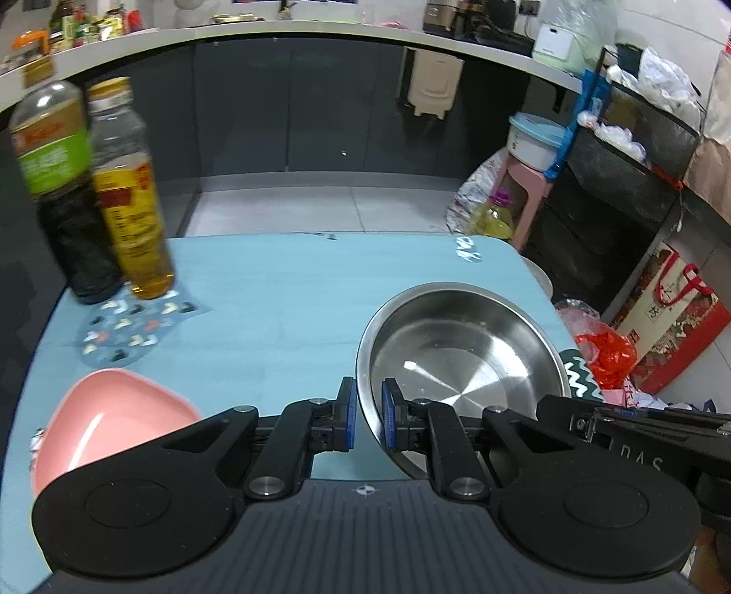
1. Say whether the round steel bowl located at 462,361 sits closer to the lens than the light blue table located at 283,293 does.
yes
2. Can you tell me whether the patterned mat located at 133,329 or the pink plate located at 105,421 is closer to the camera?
the pink plate
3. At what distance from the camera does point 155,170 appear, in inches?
32.3 inches
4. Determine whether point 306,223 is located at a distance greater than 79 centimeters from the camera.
yes
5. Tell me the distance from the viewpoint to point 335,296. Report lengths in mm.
343 millimeters
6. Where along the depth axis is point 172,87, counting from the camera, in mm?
825 millimeters
